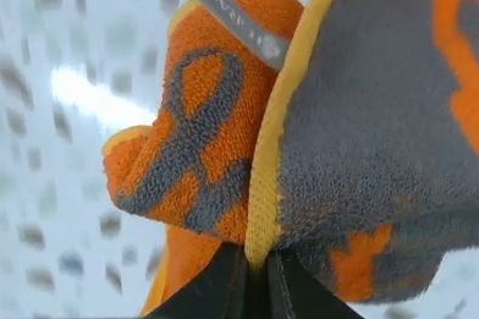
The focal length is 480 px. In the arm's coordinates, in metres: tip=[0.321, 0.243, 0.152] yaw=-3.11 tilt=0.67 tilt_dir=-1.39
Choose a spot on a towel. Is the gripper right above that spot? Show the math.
Towel: pixel (376, 157)
Spot straight below the gripper: (258, 239)
Gap right in the picture ≈ 0.034 m
Gap up in the picture ≈ 0.027 m
Picture right, in the arm's axes = (cos(yaw), sin(yaw)) = (cos(-3.11), sin(-3.11)) = (-1.000, -0.032)
Picture up, in the arm's axes = (-sin(yaw), cos(yaw)) = (0.032, -1.000)
Move = gap right × picture right + gap up × picture up = 0.034 × (-1.000, -0.032) + 0.027 × (0.032, -1.000) = (-0.033, -0.028) m
Goal = tip + move = (0.321, 0.243) + (-0.033, -0.028) = (0.288, 0.215) m
Distance to move = √((-0.033)² + (-0.028)²) = 0.043 m
Lined up (within 0.02 m)? 0.043 ≥ 0.02, so no
